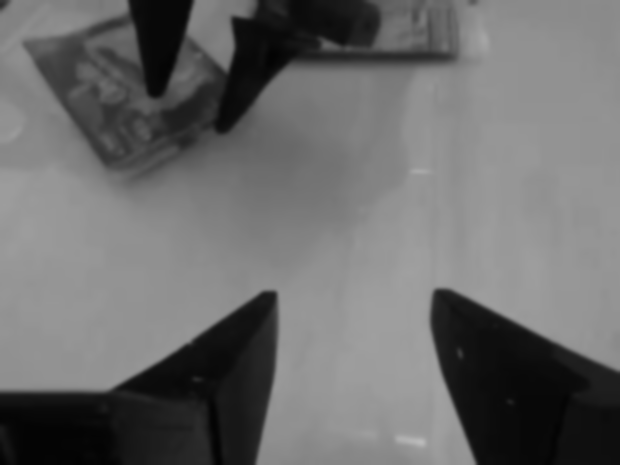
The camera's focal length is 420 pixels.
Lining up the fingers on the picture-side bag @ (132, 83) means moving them 5.2 inches to the left and 2.1 inches up.
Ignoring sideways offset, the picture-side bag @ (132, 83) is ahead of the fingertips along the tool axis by 8.0 inches.
